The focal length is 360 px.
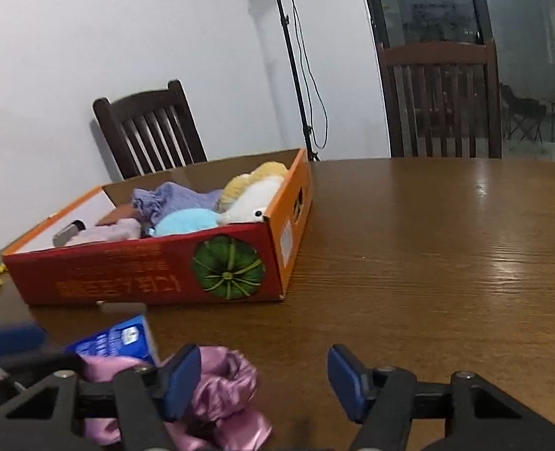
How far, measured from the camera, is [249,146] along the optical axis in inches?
66.67

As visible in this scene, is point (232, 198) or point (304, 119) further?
point (304, 119)

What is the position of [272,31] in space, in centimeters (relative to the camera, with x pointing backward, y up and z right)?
(-174.5, 104.5, -1.9)

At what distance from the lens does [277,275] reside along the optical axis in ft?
0.870

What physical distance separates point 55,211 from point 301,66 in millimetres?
1416

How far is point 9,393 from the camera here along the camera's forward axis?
107 millimetres

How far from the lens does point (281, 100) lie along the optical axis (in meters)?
1.917

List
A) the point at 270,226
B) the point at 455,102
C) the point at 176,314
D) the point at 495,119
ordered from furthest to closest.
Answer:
the point at 455,102, the point at 495,119, the point at 176,314, the point at 270,226

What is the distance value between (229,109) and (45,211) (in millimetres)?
971

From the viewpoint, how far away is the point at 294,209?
337 millimetres

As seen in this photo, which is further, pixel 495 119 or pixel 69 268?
pixel 495 119

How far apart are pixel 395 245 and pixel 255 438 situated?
0.732ft

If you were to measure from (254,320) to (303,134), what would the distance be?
180.7cm

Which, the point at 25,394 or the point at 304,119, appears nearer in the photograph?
the point at 25,394

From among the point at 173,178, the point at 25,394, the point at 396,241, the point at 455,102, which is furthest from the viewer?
the point at 455,102

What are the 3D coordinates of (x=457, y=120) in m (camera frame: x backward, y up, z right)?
(-1.107, 0.376, 0.619)

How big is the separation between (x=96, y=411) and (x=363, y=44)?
1.908 m

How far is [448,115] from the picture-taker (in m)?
1.102

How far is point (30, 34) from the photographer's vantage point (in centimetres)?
65.6

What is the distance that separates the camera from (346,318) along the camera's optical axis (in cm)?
24.5

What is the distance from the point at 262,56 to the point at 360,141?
0.695m

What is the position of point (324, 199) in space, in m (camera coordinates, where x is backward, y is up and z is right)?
(-0.459, 0.034, 0.059)

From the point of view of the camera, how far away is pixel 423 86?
3.625ft
